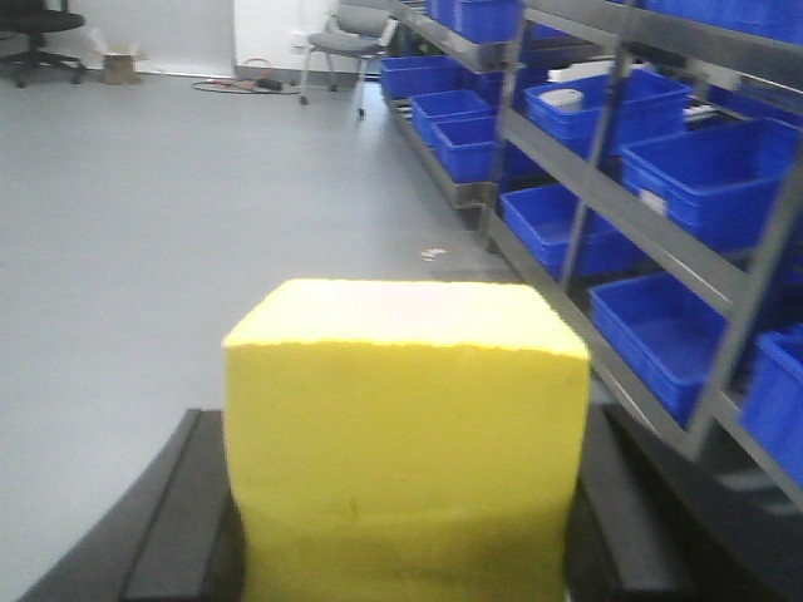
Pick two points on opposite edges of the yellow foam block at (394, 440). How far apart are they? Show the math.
Physical size ≈ 4.9 cm
Edge pixels: (225, 440), (582, 440)
Apparent size = 582 − 225 = 357 px
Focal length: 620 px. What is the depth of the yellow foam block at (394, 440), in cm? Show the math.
Distance = focal length × physical size ÷ apparent size = 620 × 4.9 ÷ 357 = 8.5 cm
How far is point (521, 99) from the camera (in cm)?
229.9
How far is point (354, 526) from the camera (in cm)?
8.5
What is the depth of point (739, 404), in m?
1.230
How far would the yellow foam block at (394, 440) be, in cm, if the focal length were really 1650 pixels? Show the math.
Distance = focal length × physical size ÷ apparent size = 1650 × 4.9 ÷ 357 = 22.6 cm
